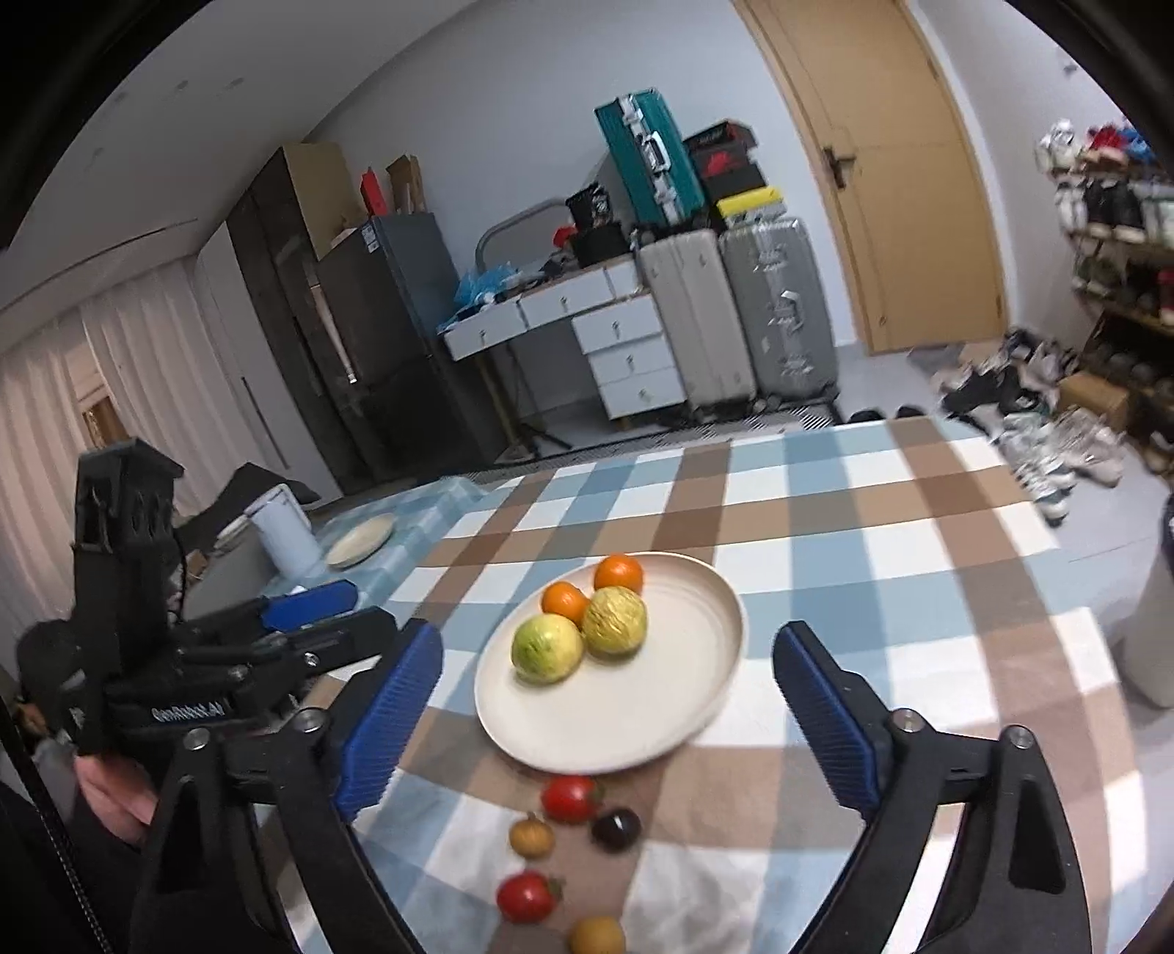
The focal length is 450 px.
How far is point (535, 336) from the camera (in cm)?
224.9
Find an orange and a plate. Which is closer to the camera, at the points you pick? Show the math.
Orange: pixel (617, 571), depth: about 33.9 cm
Plate: pixel (360, 541), depth: about 93.1 cm
Comparison: 33.9 < 93.1
Answer: orange
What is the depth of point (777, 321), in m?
1.513
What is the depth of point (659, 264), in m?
1.528
